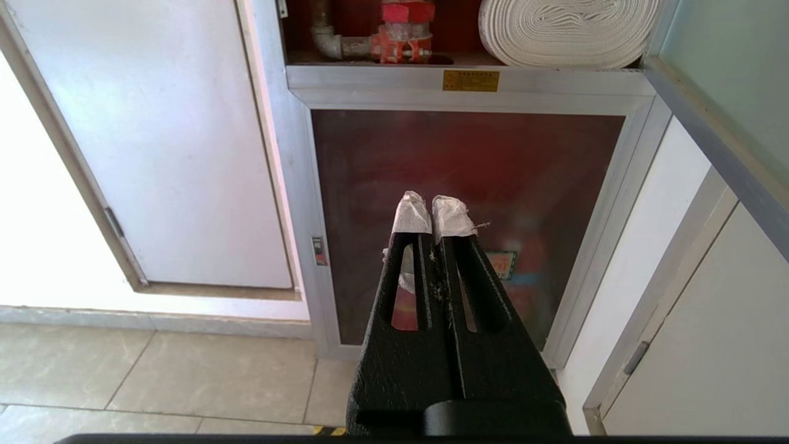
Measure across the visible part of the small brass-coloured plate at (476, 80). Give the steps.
Actual size ≈ 9.1 cm
Edge pixels: (443, 80), (498, 81)
Apparent size = √((498 − 443)² + (81 − 80)²) = 55 px
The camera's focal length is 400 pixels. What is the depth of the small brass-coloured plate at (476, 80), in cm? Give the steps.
Distance = focal length × actual size / apparent size = 400 × 9.1 / 55 = 66.2 cm
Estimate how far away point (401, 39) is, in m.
0.68
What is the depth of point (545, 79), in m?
0.65
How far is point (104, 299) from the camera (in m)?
1.40
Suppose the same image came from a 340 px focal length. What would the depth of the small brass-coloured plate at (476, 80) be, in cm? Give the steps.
Distance = focal length × actual size / apparent size = 340 × 9.1 / 55 = 56.3 cm
